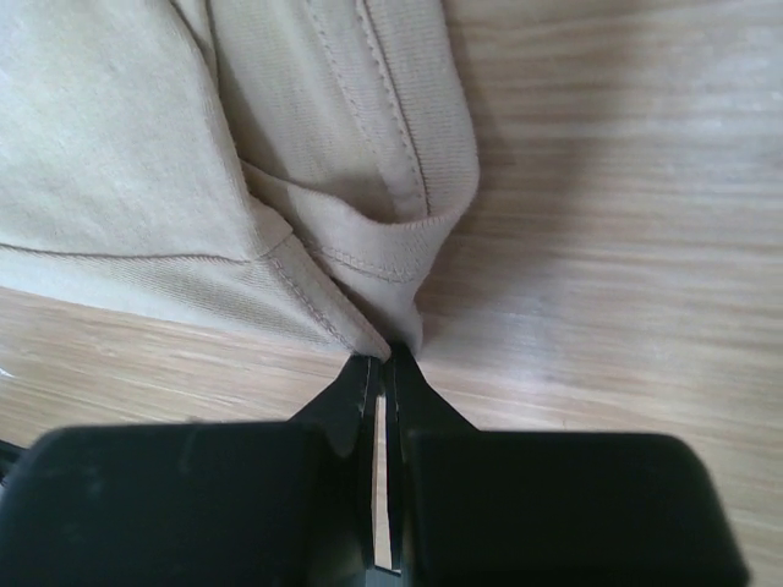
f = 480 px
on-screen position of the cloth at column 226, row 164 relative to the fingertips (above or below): above
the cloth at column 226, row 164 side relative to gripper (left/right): left
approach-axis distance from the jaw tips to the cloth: 1.6 centimeters
